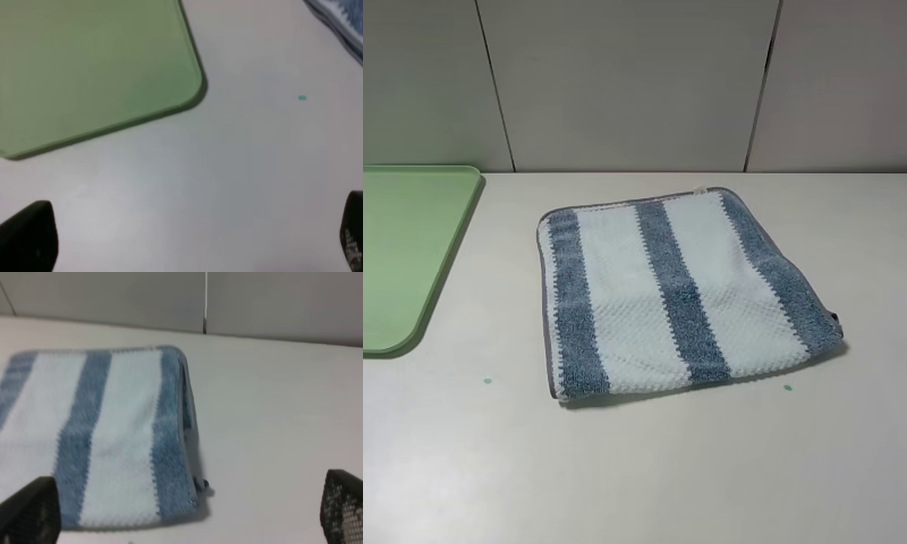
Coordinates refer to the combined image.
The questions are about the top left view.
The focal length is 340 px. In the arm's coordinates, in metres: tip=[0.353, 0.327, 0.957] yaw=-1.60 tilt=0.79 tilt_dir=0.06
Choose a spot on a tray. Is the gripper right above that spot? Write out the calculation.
Tray: at (90, 61)
Going straight down, the gripper lands at: (210, 256)
Error right in the image ~ -0.135 m
Error up in the image ~ 0.221 m
Image right, in the arm's axes = (cos(yaw), sin(yaw)) = (cos(-1.60), sin(-1.60)) = (-0.029, -1.000)
Image up, in the arm's axes = (-sin(yaw), cos(yaw)) = (1.000, -0.029)
Move = error right * image right + error up * image up = -0.135 * (-0.029, -1.000) + 0.221 * (1.000, -0.029) = (0.225, 0.129) m
New position = tip + move = (0.353, 0.327) + (0.225, 0.129) = (0.578, 0.456) m
Length of the move = sqrt(0.225**2 + 0.129**2) = 0.259 m
Lined up (within 0.02 m)? 0.259 >= 0.02, so no
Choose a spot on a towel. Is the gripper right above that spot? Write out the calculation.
Towel: at (341, 15)
Going straight down, the gripper lands at: (210, 256)
Error right in the image ~ 0.155 m
Error up in the image ~ 0.253 m
Image right, in the arm's axes = (cos(yaw), sin(yaw)) = (cos(-1.60), sin(-1.60)) = (-0.029, -1.000)
Image up, in the arm's axes = (-sin(yaw), cos(yaw)) = (1.000, -0.029)
Move = error right * image right + error up * image up = 0.155 * (-0.029, -1.000) + 0.253 * (1.000, -0.029) = (0.249, -0.162) m
New position = tip + move = (0.353, 0.327) + (0.249, -0.162) = (0.602, 0.165) m
Length of the move = sqrt(0.249**2 + (-0.162)**2) = 0.297 m
Lined up (within 0.02 m)? 0.297 >= 0.02, so no
